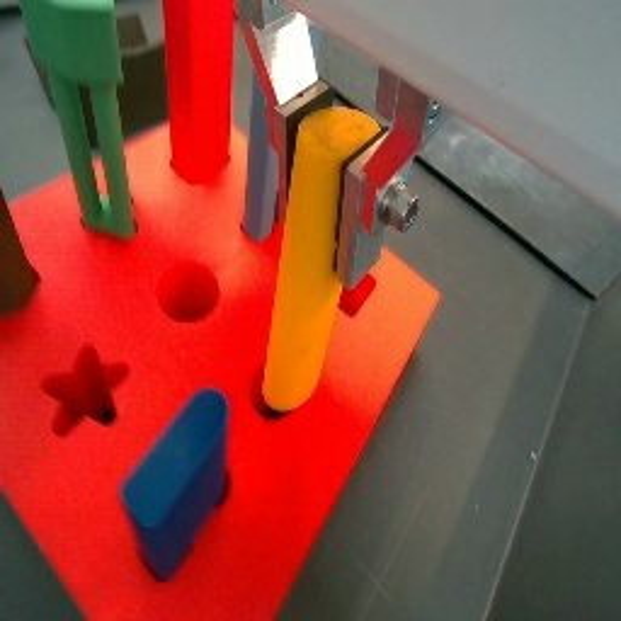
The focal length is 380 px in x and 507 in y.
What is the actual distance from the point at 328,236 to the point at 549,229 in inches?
14.20

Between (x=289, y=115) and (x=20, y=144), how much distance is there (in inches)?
12.95

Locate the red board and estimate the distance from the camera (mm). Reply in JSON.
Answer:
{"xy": [231, 498], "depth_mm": 169}

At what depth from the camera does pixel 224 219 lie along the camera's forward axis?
10.15 inches

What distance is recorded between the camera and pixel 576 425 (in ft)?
0.865

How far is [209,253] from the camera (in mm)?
240

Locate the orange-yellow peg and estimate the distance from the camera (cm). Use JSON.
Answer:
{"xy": [311, 255], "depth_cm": 13.2}

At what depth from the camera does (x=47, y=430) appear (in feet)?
0.549

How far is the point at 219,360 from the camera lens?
0.202 metres

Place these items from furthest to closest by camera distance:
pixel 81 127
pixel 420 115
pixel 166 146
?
pixel 166 146 → pixel 81 127 → pixel 420 115

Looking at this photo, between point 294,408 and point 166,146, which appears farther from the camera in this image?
point 166,146

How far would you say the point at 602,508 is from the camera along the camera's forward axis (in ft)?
0.660

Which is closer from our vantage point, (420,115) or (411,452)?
(420,115)

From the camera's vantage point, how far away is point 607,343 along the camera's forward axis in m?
0.300

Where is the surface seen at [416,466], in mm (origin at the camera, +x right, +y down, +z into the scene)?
(74, 76, 249)

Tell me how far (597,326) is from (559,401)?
78mm

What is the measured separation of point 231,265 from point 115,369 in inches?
3.21

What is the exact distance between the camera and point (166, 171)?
272 millimetres

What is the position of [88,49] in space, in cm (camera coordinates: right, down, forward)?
(-9.4, -8.7, 16.6)
